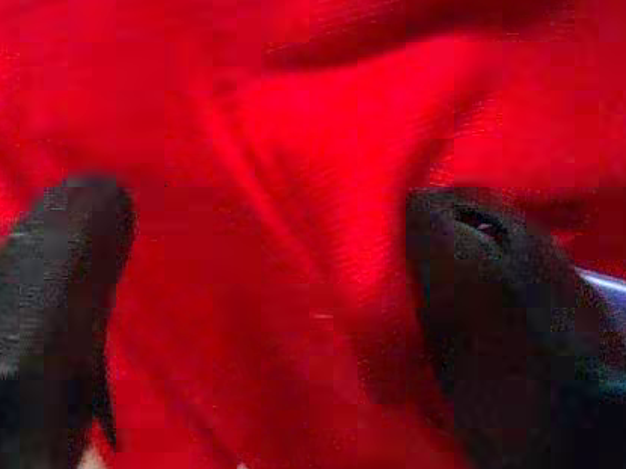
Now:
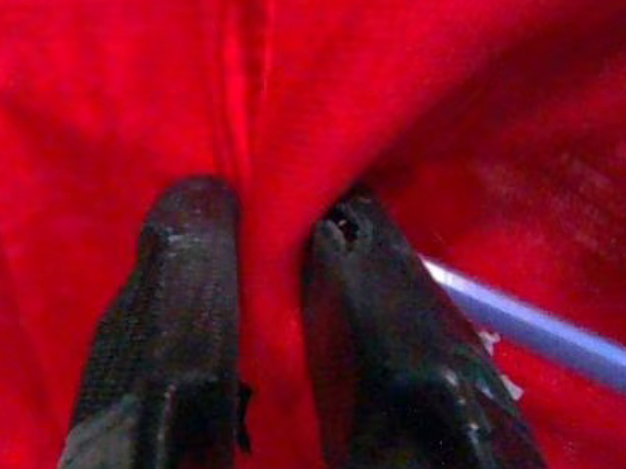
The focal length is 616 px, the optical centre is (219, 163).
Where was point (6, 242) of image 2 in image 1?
hidden
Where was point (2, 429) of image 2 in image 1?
hidden
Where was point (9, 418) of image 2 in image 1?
hidden
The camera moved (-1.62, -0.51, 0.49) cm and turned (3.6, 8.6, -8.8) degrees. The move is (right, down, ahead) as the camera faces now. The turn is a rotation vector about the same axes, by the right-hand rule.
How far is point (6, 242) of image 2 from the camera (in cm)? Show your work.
In image 1: hidden, so can't triangulate
Depth by eye ≈ 11.9 cm
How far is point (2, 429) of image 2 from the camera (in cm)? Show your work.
In image 1: hidden, so can't triangulate
Depth by eye ≈ 13.0 cm
